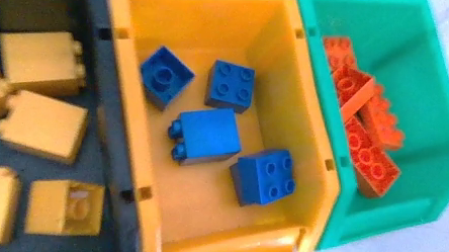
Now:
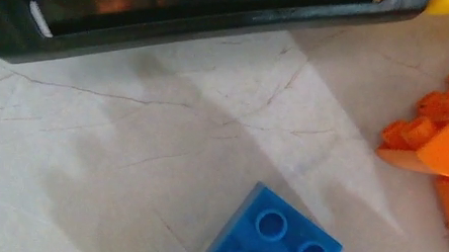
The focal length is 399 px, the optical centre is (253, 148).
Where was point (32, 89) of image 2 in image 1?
out of view
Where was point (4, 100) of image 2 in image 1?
out of view
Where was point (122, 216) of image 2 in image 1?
out of view
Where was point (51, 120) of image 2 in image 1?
out of view
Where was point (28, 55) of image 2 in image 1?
out of view
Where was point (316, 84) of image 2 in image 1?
out of view
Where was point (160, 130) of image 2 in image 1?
out of view
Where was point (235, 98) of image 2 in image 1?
out of view
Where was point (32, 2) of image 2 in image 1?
out of view
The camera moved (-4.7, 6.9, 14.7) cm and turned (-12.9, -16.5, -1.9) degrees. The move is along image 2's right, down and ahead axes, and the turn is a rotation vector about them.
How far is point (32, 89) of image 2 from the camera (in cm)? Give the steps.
Match in image 1: out of view, so can't triangulate
Estimated depth ≈ 13.3 cm
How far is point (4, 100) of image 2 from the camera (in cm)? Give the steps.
Match in image 1: out of view, so can't triangulate
Estimated depth ≈ 13.3 cm
